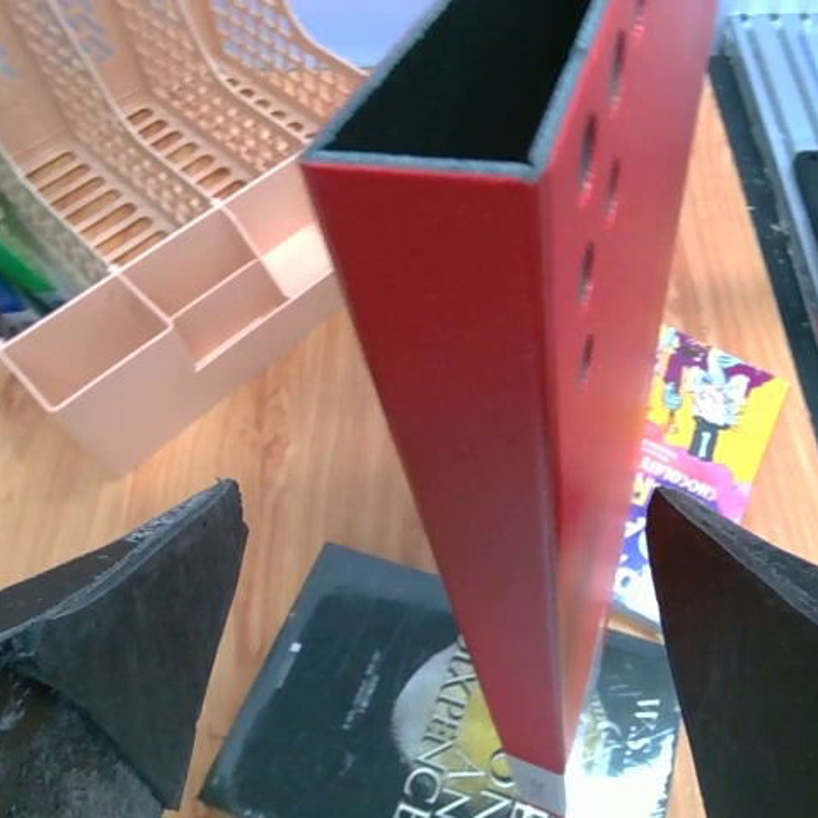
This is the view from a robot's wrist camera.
Seen from the camera, to align the gripper with the black book located at (360, 740), should I move the gripper right or left?
a. right
b. left
Answer: b
Shifting the gripper to the camera's left: is that moving closer to the black book located at (360, 740)?
a. no
b. yes
Answer: b
